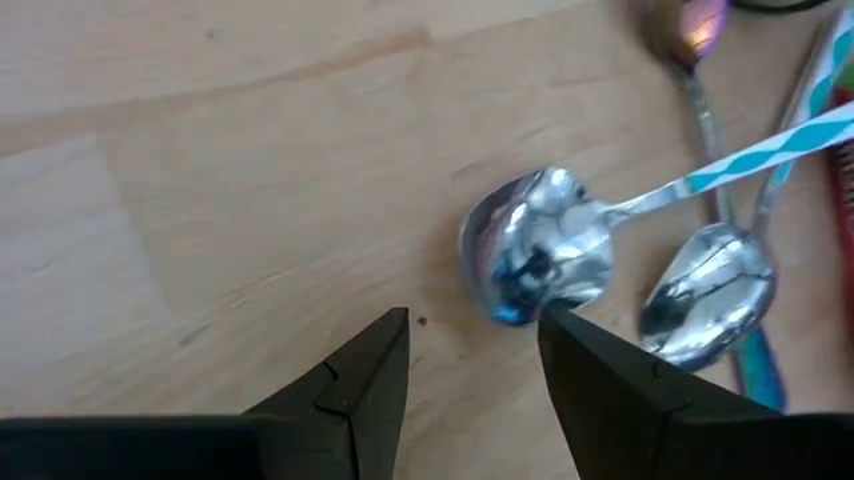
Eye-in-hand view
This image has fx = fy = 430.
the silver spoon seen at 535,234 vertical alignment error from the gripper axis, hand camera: Up 2.1 centimeters
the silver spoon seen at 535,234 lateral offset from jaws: Right 1.6 centimeters
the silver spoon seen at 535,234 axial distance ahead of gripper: 0.6 centimeters
